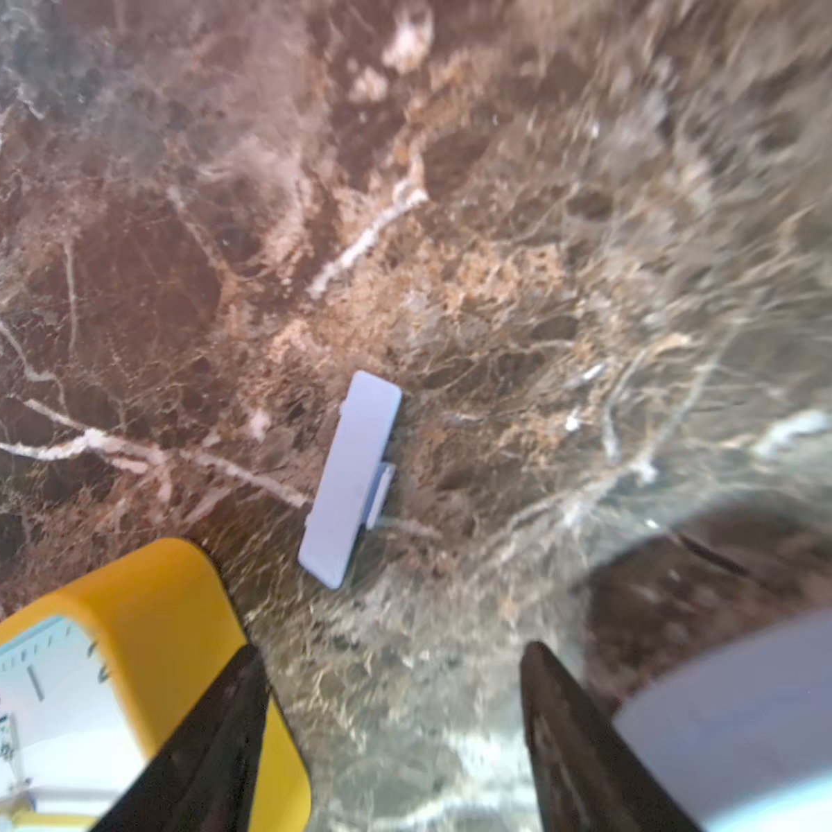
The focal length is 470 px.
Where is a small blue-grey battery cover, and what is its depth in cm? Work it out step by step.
Position in the image: (351, 478)
Endpoints: (322, 583), (386, 380)
Size in pixels = √((386 − 322)² + (583 − 380)²) = 213 px
True size ≈ 6.1 cm
Depth = focal length × true size / size in pixels = 470 × 6.1 / 213 = 13.5 cm
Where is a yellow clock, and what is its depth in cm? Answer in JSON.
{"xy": [44, 692], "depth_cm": 12.4}
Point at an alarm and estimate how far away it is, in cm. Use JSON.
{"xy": [172, 652], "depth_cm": 12.6}
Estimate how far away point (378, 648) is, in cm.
13.8
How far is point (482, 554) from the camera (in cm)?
12.8
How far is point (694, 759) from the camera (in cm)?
9.1
